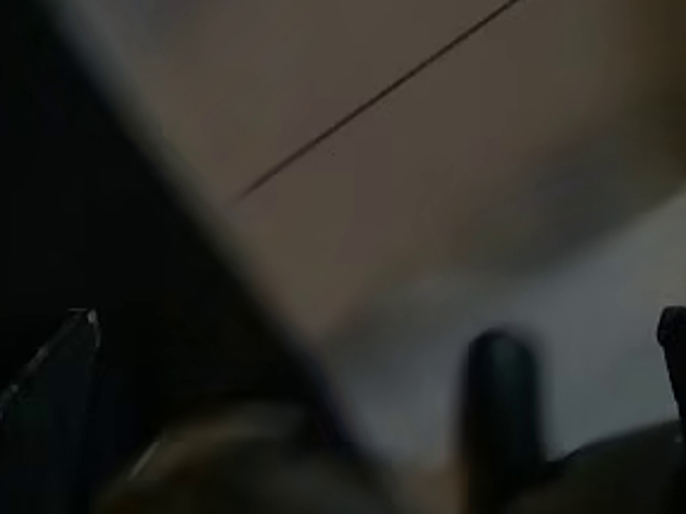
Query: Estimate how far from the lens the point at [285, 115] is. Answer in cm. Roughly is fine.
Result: around 69 cm
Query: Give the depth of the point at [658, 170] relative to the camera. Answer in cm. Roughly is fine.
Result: around 80 cm
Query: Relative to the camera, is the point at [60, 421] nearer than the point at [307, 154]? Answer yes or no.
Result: yes
